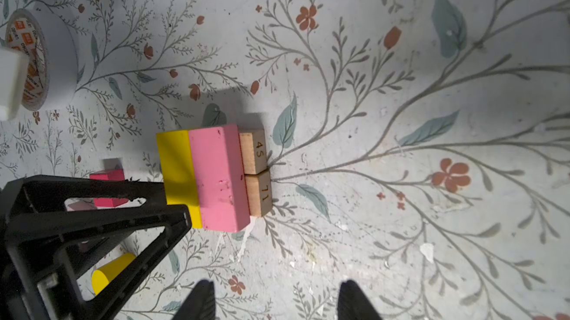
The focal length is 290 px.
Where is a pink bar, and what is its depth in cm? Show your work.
Position in the image: (215, 141)
Edge pixels: (212, 126), (227, 232)
Size in the image = √((227 - 212)² + (232 - 126)²) = 107 px
Real size ≈ 6.0 cm
Depth = focal length × real size / size in the image = 290 × 6.0 / 107 = 16.3 cm
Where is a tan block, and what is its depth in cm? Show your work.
Position in the image: (258, 183)
Edge pixels: (257, 174), (262, 216)
Size in the image = √((262 - 257)² + (216 - 174)²) = 42 px
Real size ≈ 2.5 cm
Depth = focal length × real size / size in the image = 290 × 2.5 / 42 = 17.3 cm
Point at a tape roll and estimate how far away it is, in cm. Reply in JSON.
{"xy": [38, 31], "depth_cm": 26.3}
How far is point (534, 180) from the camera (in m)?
0.125
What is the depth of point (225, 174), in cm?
17.1
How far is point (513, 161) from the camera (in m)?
0.128
